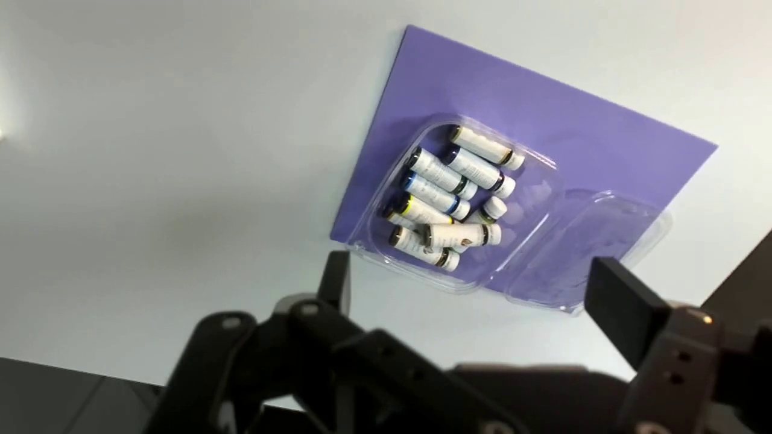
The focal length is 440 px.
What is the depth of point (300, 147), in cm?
46.0
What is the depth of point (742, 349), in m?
0.11
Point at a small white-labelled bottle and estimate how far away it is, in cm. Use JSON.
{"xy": [443, 258], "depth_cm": 47.8}
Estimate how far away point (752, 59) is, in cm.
38.6
